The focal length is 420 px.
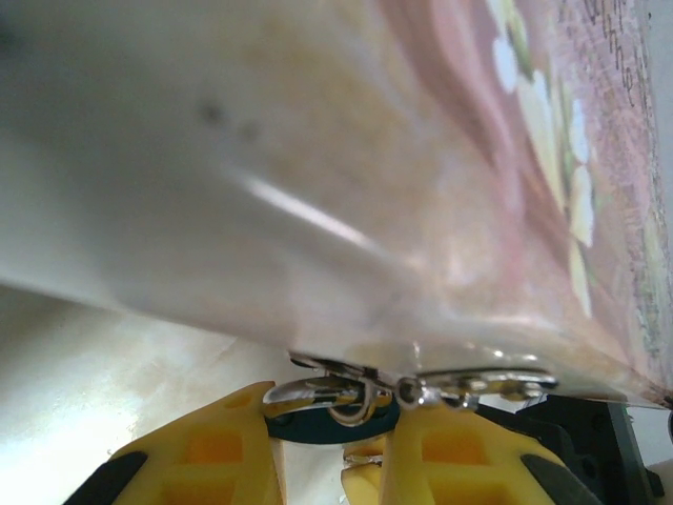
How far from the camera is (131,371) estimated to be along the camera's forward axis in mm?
121

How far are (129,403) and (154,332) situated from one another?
0.021 metres

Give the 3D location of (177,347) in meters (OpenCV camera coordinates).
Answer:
(-0.049, 0.029, 0.132)

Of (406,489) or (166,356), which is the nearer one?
(406,489)

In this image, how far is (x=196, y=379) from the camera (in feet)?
0.453

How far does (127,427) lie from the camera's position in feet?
0.396

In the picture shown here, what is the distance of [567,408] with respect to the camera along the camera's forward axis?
0.150 meters

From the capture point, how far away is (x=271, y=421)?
74 millimetres

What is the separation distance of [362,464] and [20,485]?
0.087 metres

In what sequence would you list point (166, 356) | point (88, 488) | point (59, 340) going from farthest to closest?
point (166, 356)
point (59, 340)
point (88, 488)

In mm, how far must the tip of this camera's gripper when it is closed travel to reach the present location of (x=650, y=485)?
119

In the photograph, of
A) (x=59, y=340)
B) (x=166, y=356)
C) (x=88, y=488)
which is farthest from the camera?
(x=166, y=356)

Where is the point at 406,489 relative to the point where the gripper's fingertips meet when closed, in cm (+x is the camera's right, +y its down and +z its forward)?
(1.0, -0.2, -3.8)

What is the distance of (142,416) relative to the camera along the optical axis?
12.4 centimetres

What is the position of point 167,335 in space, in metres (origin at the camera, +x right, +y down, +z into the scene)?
(-0.051, 0.025, 0.129)

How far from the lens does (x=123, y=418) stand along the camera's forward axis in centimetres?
12.0

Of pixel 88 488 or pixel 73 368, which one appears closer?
pixel 88 488

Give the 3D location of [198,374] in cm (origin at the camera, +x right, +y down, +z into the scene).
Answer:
(-4.4, 4.0, 13.9)

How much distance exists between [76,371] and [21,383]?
1.2 centimetres

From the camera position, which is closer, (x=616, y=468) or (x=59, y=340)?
(x=59, y=340)

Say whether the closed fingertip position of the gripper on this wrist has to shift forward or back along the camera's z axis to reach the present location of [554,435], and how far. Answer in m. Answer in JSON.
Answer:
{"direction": "forward", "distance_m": 0.038}

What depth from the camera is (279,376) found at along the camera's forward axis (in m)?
0.169

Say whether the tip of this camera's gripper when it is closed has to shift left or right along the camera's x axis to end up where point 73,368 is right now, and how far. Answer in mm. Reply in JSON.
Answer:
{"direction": "left", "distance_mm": 69}

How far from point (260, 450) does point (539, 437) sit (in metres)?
0.107

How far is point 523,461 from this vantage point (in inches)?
2.41
